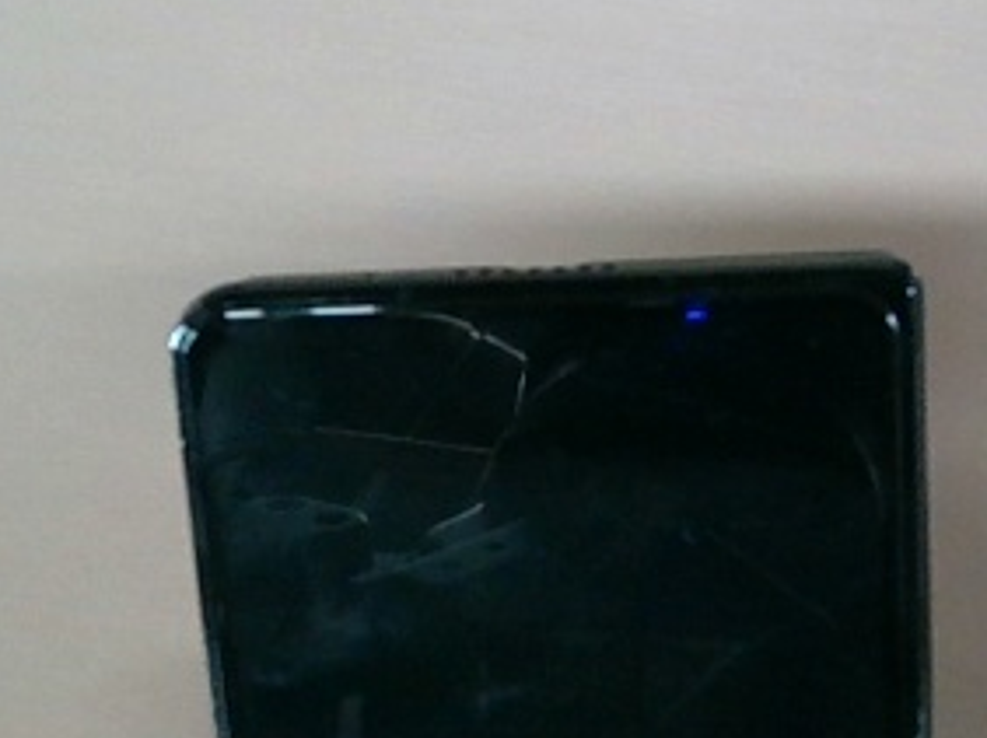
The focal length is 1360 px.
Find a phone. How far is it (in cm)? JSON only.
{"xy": [561, 540], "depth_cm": 12.0}
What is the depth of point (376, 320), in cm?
11.9
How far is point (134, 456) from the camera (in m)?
0.217
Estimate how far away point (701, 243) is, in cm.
20.3
